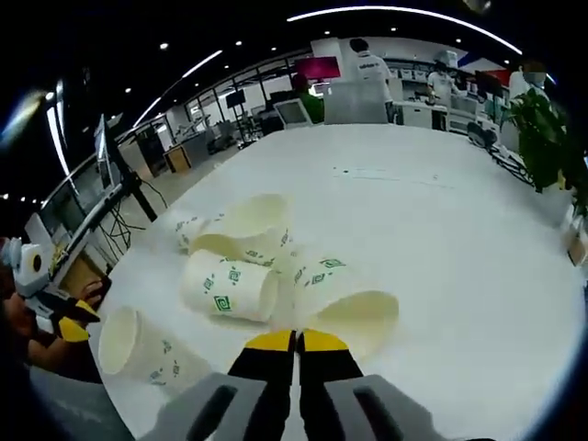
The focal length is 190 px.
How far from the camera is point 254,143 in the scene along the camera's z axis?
2.735 ft

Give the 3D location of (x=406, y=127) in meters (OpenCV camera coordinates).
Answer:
(0.518, -0.500, 0.686)

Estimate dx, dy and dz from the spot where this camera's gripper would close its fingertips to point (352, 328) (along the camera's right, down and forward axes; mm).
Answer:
(26, 5, -17)

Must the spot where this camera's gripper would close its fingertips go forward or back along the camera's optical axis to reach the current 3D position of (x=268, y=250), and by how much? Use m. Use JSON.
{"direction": "forward", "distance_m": 0.055}

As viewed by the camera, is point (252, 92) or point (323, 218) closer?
point (323, 218)

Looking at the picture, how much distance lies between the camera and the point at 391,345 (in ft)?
0.452

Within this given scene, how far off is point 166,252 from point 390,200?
431mm

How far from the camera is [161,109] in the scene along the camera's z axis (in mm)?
4024

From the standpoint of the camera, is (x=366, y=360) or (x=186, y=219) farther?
(x=186, y=219)

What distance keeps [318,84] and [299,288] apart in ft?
9.325

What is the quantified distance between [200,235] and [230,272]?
0.071m

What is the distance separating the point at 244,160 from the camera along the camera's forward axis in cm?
64.9

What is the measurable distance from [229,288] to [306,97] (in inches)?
85.66

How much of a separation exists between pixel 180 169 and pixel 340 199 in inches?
191.03

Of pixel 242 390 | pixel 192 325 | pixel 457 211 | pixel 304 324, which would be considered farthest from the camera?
pixel 457 211

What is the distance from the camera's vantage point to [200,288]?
16.3 centimetres

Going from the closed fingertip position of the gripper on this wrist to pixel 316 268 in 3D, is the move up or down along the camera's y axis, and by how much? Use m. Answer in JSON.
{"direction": "up", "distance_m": 0.031}

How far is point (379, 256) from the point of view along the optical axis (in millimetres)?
217

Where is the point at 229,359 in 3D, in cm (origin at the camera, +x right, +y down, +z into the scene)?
(-6.7, 12.8, 15.9)

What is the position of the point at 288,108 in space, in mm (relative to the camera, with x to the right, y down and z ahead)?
(-66, -1340, 1743)

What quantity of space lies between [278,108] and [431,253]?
2181 millimetres

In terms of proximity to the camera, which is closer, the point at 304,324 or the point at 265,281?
the point at 304,324

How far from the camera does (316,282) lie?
12.3 cm

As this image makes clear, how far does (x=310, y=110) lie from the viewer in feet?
5.835

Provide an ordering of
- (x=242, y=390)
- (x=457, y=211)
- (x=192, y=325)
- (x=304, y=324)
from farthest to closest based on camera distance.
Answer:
(x=457, y=211)
(x=192, y=325)
(x=304, y=324)
(x=242, y=390)

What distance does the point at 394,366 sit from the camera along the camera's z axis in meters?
0.122

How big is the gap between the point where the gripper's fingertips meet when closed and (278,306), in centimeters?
8.0
